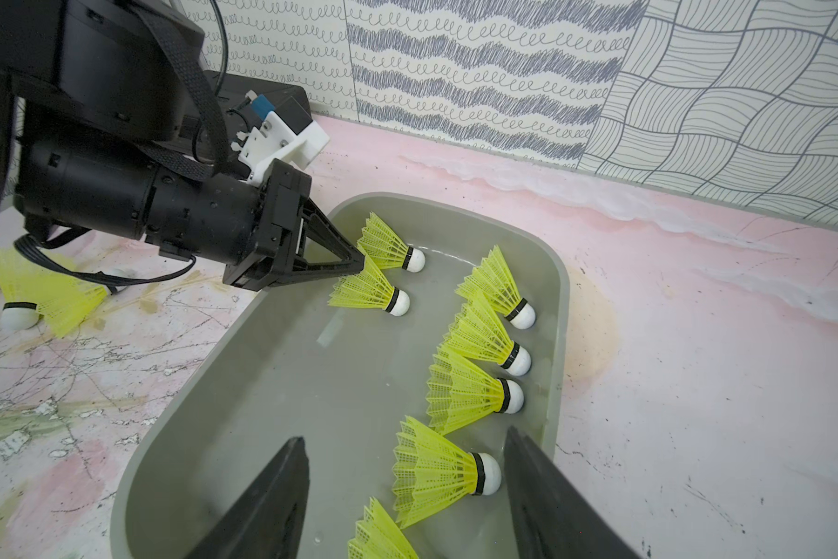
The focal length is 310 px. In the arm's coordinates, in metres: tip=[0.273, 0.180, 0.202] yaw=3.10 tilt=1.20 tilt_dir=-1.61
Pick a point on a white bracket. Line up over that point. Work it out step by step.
White bracket: pixel (282, 140)
Spot straight below the gripper: (406, 517)
Error right in the image ~ -0.103 m
Error up in the image ~ 0.221 m
Image right, in the arm's axes = (cos(yaw), sin(yaw)) = (cos(3.10), sin(3.10)) = (-0.999, 0.042)
Image up, in the arm's axes = (-sin(yaw), cos(yaw)) = (-0.042, -0.999)
Move = error right * image right + error up * image up = -0.103 * (-0.999, 0.042) + 0.221 * (-0.042, -0.999) = (0.094, -0.225) m
New position = tip + move = (0.273, 0.180) + (0.094, -0.225) = (0.367, -0.045) m
Length of the move = sqrt(0.094**2 + (-0.225)**2) = 0.244 m
Lined up before the move (within 0.02 m)? 0.244 >= 0.02, so no
